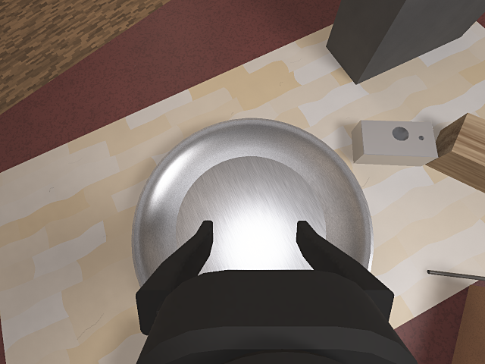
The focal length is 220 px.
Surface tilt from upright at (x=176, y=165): 53°
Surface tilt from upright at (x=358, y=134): 2°
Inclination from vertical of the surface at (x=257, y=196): 90°
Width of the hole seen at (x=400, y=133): 0.015 metres
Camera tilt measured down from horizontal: 73°
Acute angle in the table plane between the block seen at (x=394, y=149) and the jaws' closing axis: 4°
